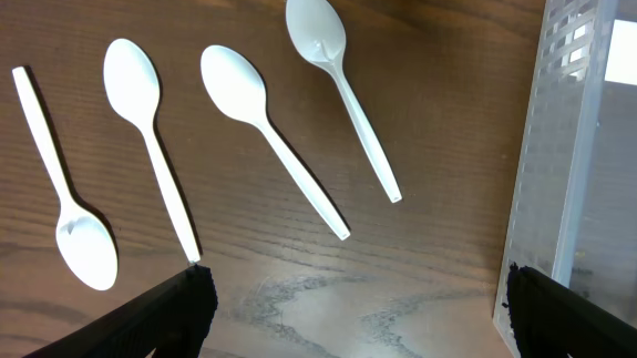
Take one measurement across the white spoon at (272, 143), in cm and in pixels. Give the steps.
Actual size: about 15.0 cm
Edge pixels: (208, 47), (324, 221)
Size in the image = sqrt((324 - 208)^2 + (221 - 47)^2) = 209 px
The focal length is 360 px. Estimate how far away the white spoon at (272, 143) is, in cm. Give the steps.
Depth = focal length * actual size / size in the image = 360 * 15.0 / 209 = 25.8 cm
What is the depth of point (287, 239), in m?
0.26
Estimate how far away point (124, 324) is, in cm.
6.4
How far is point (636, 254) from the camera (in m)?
0.26
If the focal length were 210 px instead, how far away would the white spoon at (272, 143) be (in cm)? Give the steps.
Depth = focal length * actual size / size in the image = 210 * 15.0 / 209 = 15.1 cm
